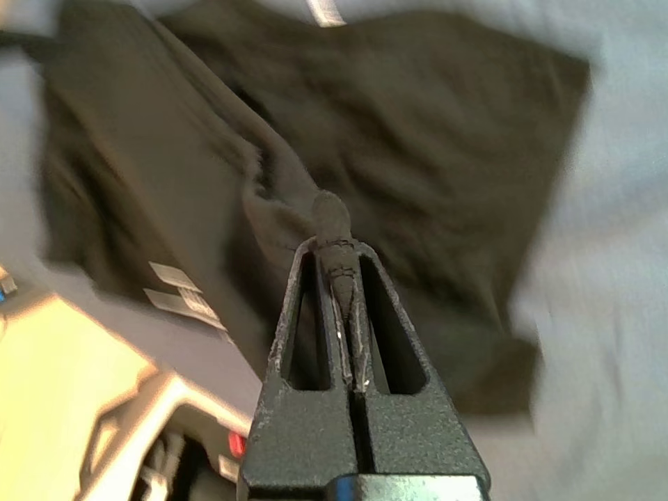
Operator: Who's closer to the camera, pixel column 5, row 186 or pixel column 506, row 227? Answer in a sentence.
Robot: Of pixel column 5, row 186 and pixel column 506, row 227, the lower depth value goes to pixel column 506, row 227.
Operator: Who's closer to the camera, pixel column 94, row 383 or pixel column 569, row 245? Answer in a sentence.
Robot: Of pixel column 94, row 383 and pixel column 569, row 245, the lower depth value goes to pixel column 569, row 245.
Operator: Who's closer to the camera, pixel column 563, row 292 or pixel column 150, row 403? Answer in a sentence.
Robot: Of pixel column 563, row 292 and pixel column 150, row 403, the lower depth value goes to pixel column 563, row 292.
Operator: How long would a straight line from pixel column 150, row 403 to pixel column 563, row 292 be (cm)? Roughly is fine. Answer in a sentence.
Robot: The actual distance between pixel column 150, row 403 and pixel column 563, row 292 is close to 67 centimetres.
